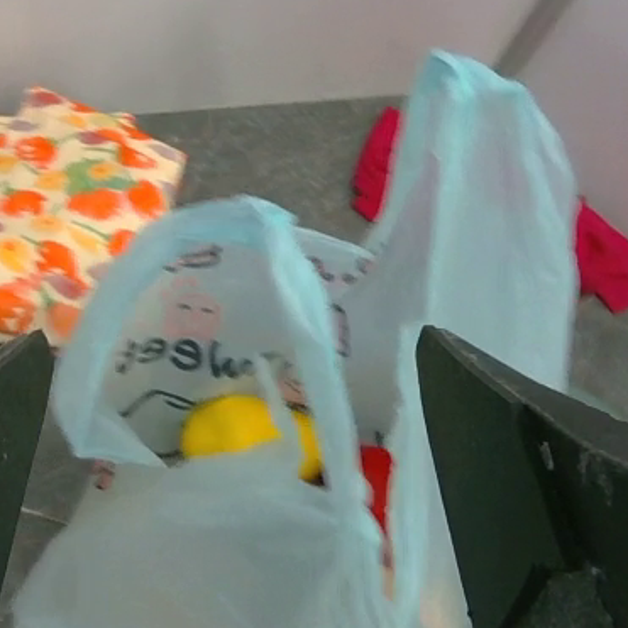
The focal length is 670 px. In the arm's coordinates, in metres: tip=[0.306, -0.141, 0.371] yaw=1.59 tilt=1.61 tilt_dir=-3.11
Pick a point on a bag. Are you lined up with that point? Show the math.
Bag: at (146, 588)
Where the gripper would land if lowered straight down: (139, 554)
Error right in the picture ≈ 0.005 m
Error up in the picture ≈ -0.011 m
Picture right, in the arm's axes = (cos(yaw), sin(yaw)) = (cos(1.59), sin(1.59)) = (-0.019, 1.000)
Picture up, in the arm's axes = (-sin(yaw), cos(yaw)) = (-1.000, -0.019)
Move = error right × picture right + error up × picture up = 0.005 × (-0.019, 1.000) + (-0.011) × (-1.000, -0.019) = (0.011, 0.005) m
Goal = tip + move = (0.306, -0.141) + (0.011, 0.005) = (0.317, -0.136) m
Length of the move = √(0.011² + 0.005²) = 0.012 m
Lined up (within 0.02 m)? 0.012 < 0.02, so yes
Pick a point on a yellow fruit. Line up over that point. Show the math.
Yellow fruit: at (227, 424)
Where the gripper would land if lowered straight down: (139, 554)
Error right in the picture ≈ 0.069 m
Error up in the picture ≈ 0.138 m
Picture right, in the arm's axes = (cos(yaw), sin(yaw)) = (cos(1.59), sin(1.59)) = (-0.019, 1.000)
Picture up, in the arm's axes = (-sin(yaw), cos(yaw)) = (-1.000, -0.019)
Move = error right × picture right + error up × picture up = 0.069 × (-0.019, 1.000) + 0.138 × (-1.000, -0.019) = (-0.139, 0.066) m
Goal = tip + move = (0.306, -0.141) + (-0.139, 0.066) = (0.167, -0.075) m
Length of the move = √((-0.139)² + 0.066²) = 0.154 m
Lined up before the move (within 0.02 m)? 0.154 ≥ 0.02, so no
